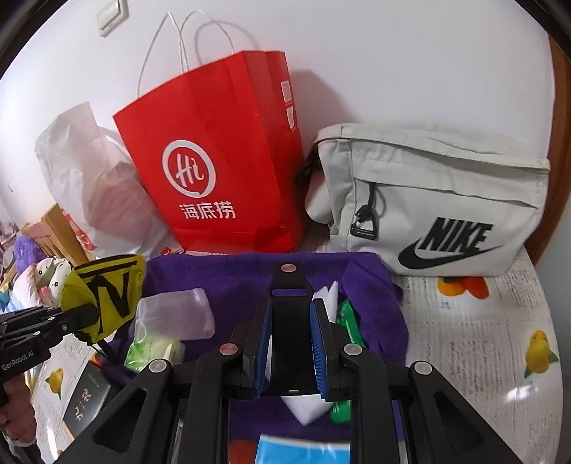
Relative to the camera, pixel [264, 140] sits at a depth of 22.7 centimetres.
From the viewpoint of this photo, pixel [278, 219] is 29.0 centimetres away.
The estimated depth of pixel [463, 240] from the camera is 20.5 centimetres.
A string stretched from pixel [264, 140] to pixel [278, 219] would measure 10.2 centimetres.
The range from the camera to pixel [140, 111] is 22.7 centimetres.
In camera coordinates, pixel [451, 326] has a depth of 20.3 centimetres.
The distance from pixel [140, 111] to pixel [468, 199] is 40.4 centimetres.
